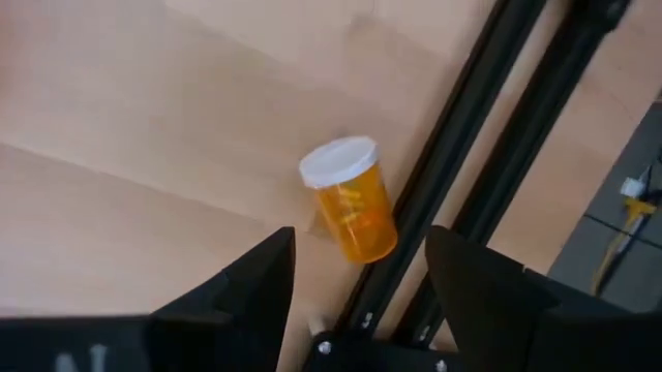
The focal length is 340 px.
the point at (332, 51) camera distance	0.194 m
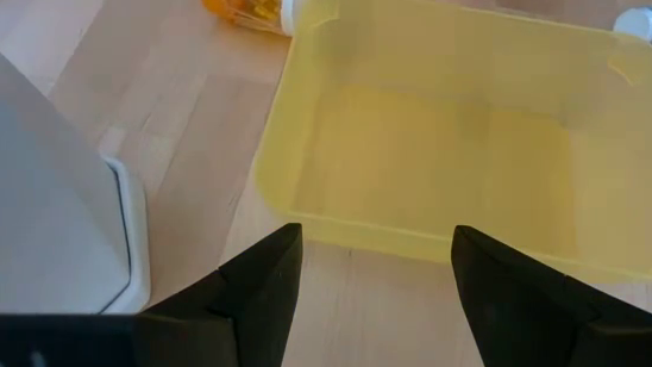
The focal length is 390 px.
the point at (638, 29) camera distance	0.255 m
